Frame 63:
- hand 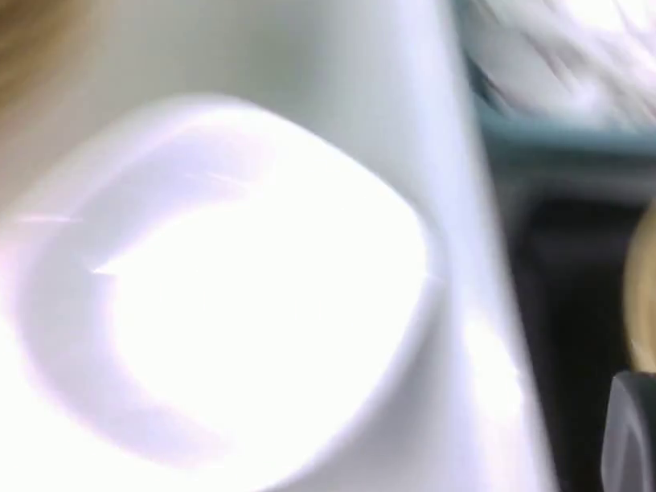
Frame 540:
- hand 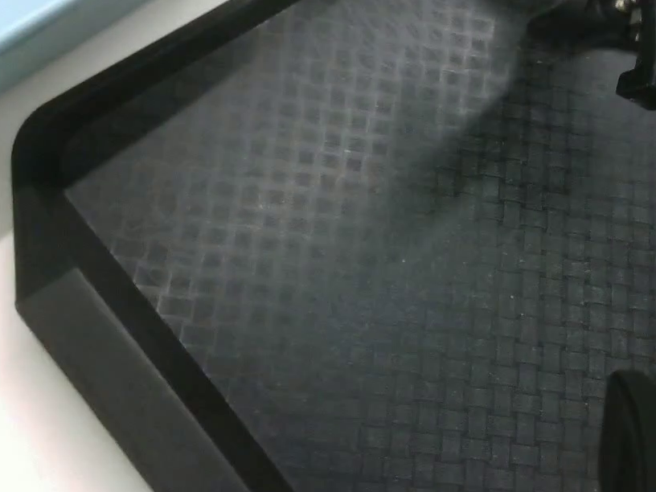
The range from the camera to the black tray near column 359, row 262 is 314 mm.
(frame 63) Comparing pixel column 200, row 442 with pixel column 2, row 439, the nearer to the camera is pixel column 200, row 442.
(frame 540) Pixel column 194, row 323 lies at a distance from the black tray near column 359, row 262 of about 73 mm.
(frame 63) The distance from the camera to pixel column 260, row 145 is 248 mm.
